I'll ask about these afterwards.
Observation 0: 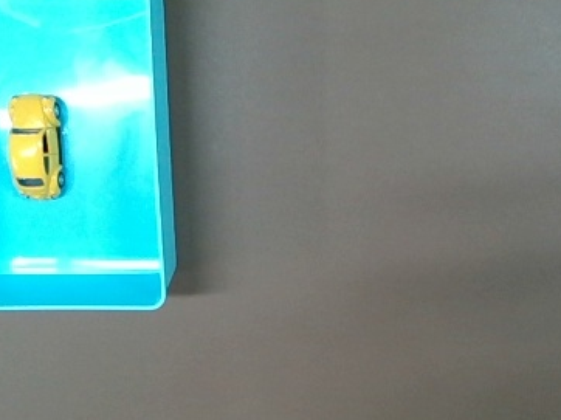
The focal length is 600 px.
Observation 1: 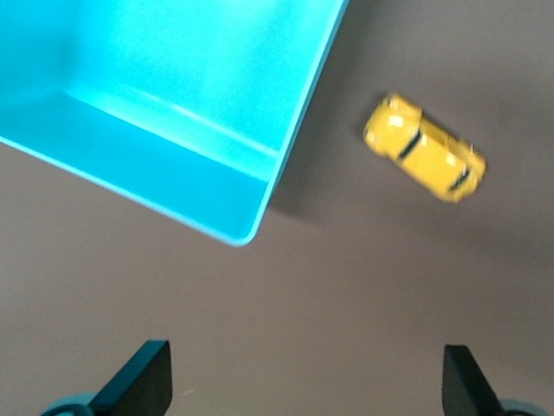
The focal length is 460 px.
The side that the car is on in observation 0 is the left.
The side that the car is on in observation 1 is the right.
